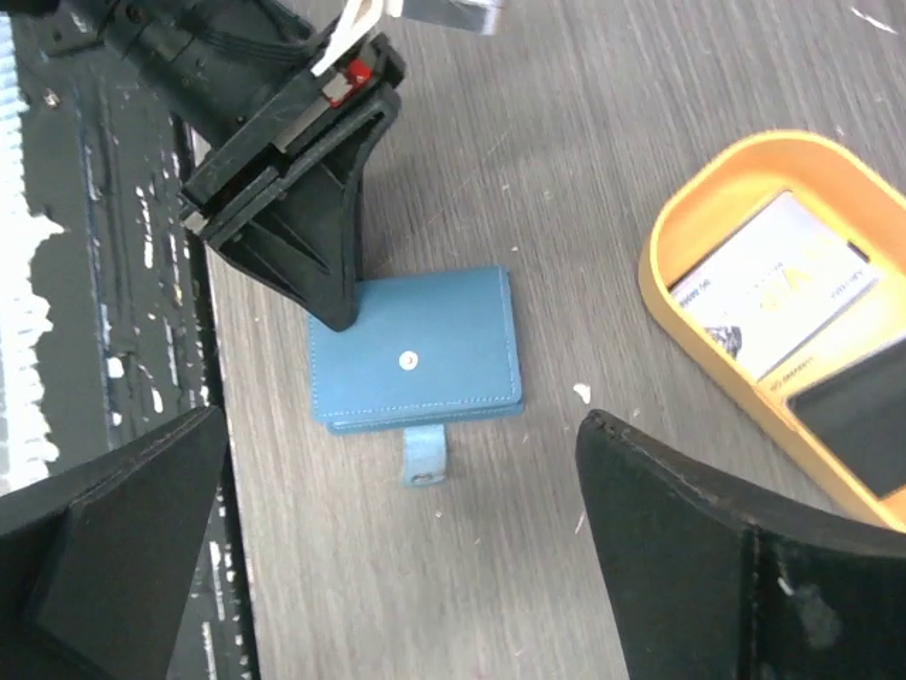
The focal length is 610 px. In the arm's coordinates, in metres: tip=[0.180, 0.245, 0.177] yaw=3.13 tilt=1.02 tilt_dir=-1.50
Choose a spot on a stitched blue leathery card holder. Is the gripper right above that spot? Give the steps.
Stitched blue leathery card holder: pixel (416, 371)
Spot straight below the gripper: (443, 428)
Gap right in the picture ≈ -0.011 m
Gap up in the picture ≈ 0.027 m
Picture right, in the arm's axes = (cos(yaw), sin(yaw)) = (cos(3.13), sin(3.13)) = (-1.000, 0.012)
Picture up, in the arm's axes = (-sin(yaw), cos(yaw)) = (-0.012, -1.000)
Move = gap right × picture right + gap up × picture up = -0.011 × (-1.000, 0.012) + 0.027 × (-0.012, -1.000) = (0.011, -0.027) m
Target = tip + move = (0.180, 0.245) + (0.011, -0.027) = (0.191, 0.218) m
Distance to move = √(0.011² + (-0.027)²) = 0.029 m
Lined up (within 0.02 m)? 0.029 ≥ 0.02, so no
